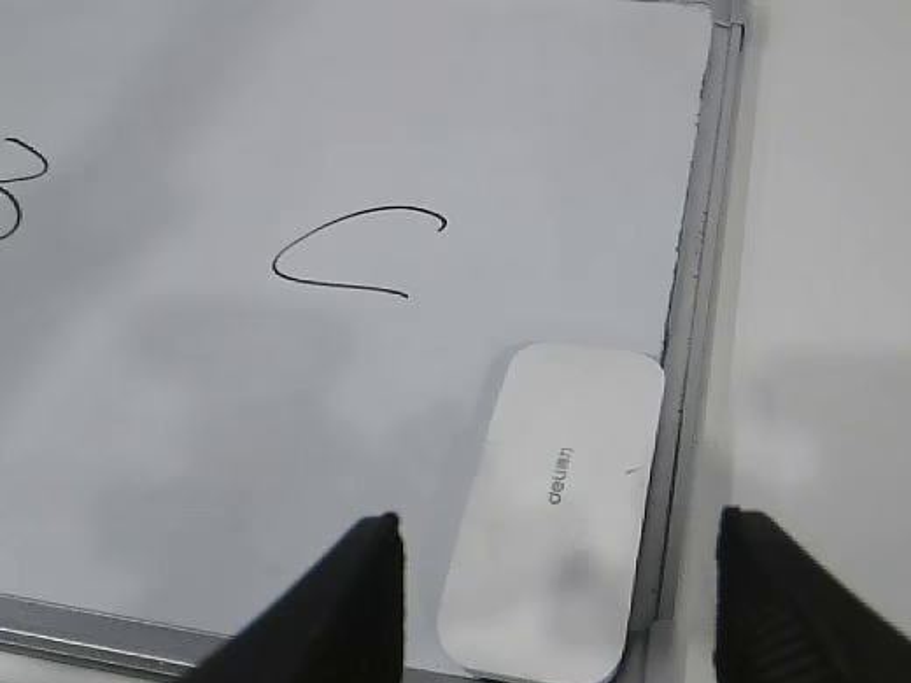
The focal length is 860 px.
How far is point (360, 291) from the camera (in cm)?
40.0
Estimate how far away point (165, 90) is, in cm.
49.4
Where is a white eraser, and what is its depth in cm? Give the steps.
Pixel: (552, 512)
Opposite edges: (468, 501), (640, 527)
Size in the image = √((640 - 468)² + (527 - 501)²) = 174 px
Real size ≈ 6.0 cm
Distance = focal length · real size / size in the image = 860 · 6.0 / 174 = 29.7 cm
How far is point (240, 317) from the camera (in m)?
0.395
